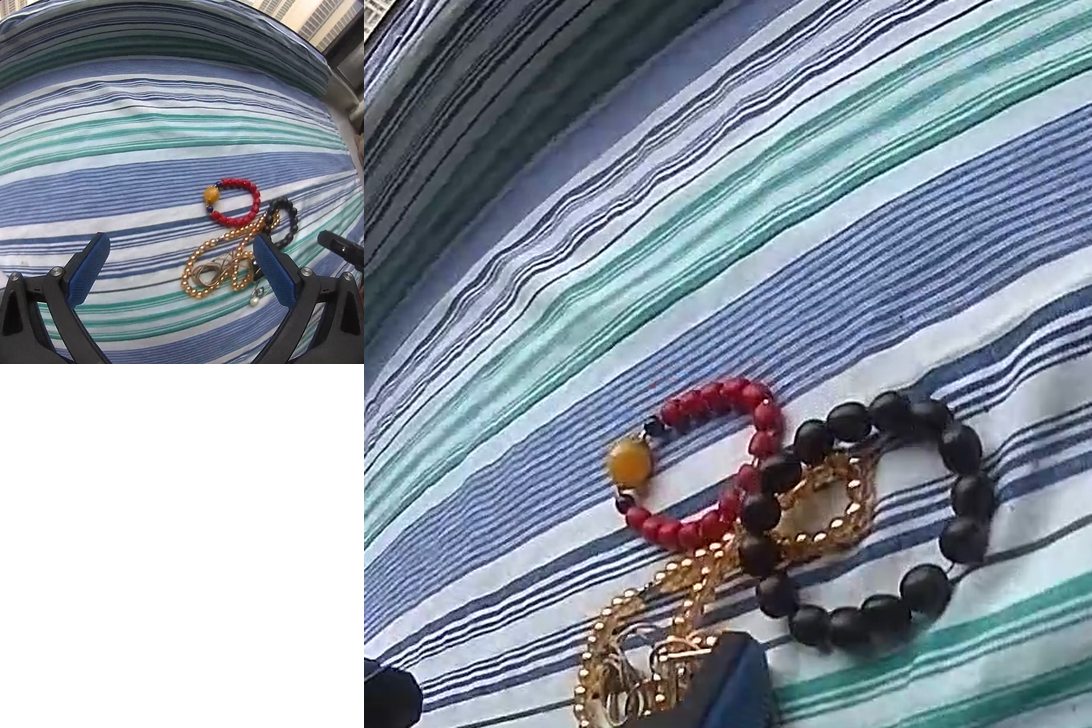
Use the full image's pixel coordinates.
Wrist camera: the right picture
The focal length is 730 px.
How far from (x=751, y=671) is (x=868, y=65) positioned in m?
0.230

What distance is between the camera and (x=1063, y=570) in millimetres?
146

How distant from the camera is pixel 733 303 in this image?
260mm

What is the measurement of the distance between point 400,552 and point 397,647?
55 millimetres

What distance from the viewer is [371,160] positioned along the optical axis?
17.86 inches

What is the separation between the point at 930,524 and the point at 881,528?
14 mm

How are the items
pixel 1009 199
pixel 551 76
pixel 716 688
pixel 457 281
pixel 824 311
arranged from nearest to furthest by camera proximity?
1. pixel 716 688
2. pixel 1009 199
3. pixel 824 311
4. pixel 551 76
5. pixel 457 281

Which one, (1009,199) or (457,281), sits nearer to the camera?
(1009,199)

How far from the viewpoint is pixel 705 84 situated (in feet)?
1.103

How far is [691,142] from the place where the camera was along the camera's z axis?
0.323m

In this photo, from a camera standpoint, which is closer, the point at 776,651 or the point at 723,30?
the point at 776,651

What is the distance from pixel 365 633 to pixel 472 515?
0.554 feet

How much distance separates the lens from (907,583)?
169 millimetres

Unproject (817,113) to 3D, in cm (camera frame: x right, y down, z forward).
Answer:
(3.0, -9.7, 27.0)

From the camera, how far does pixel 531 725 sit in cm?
26.6

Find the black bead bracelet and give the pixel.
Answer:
(877, 520)

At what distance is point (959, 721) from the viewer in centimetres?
14.9

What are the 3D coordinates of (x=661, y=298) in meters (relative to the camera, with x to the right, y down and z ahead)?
(-0.027, -0.026, 0.288)
